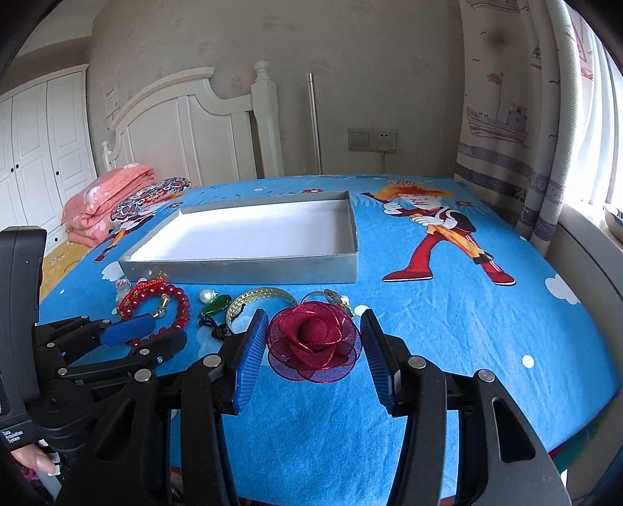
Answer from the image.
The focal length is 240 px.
true width of the red fabric rose @ (314, 343) (mm) = 44
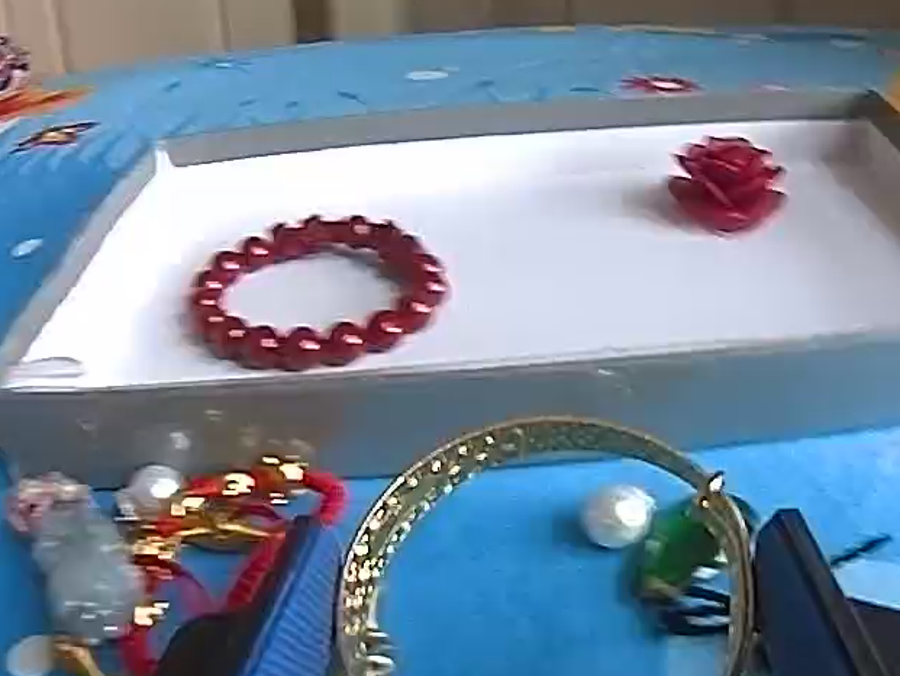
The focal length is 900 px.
true width of the red rose-shaped ornament @ (725, 187) (mm) = 40
